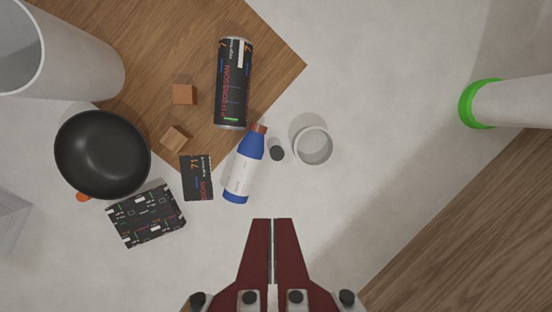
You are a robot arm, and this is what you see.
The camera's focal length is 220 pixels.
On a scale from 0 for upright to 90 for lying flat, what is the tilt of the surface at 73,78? About 1 degree
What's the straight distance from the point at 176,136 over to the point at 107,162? About 5.6 inches
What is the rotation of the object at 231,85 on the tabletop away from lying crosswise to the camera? About 83 degrees
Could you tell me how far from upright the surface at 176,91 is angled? About 90 degrees
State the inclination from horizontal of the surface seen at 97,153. About 0 degrees
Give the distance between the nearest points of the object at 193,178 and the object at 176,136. About 0.3 inches
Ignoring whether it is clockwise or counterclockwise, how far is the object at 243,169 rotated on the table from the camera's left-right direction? About 70 degrees
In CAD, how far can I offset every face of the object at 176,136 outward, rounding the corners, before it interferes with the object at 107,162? About 0.7 inches
